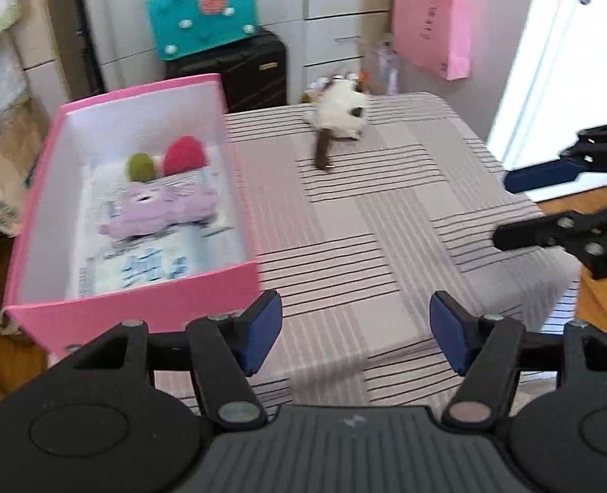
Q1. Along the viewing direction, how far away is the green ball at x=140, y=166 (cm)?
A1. The camera is 43.7 cm from the green ball at x=140, y=166.

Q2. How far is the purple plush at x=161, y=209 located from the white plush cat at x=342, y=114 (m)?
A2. Around 0.261 m, point to point.

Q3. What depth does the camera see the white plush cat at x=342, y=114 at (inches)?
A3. It's roughly 19.0 in from the lens.

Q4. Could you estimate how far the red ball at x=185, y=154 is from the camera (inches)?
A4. Somewhere near 17.7 in.

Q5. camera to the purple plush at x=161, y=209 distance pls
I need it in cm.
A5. The camera is 35.6 cm from the purple plush at x=161, y=209.

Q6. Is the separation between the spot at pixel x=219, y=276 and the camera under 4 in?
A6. no

